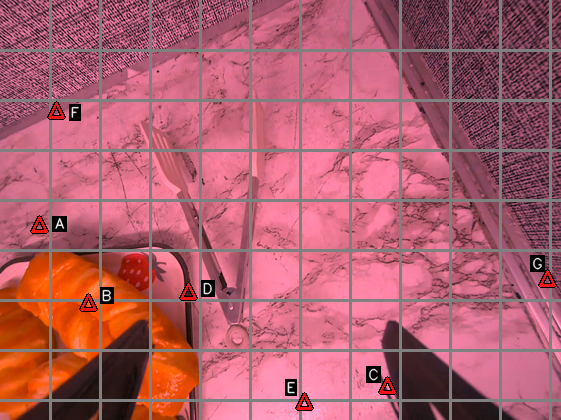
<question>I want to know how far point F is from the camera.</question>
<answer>around 333 millimeters</answer>
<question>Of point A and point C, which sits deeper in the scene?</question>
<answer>point A</answer>
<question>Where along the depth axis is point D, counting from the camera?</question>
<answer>around 267 millimeters</answer>
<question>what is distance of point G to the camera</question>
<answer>around 299 millimeters</answer>
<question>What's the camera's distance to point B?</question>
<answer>around 251 millimeters</answer>
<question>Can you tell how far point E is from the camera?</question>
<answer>around 264 millimeters</answer>
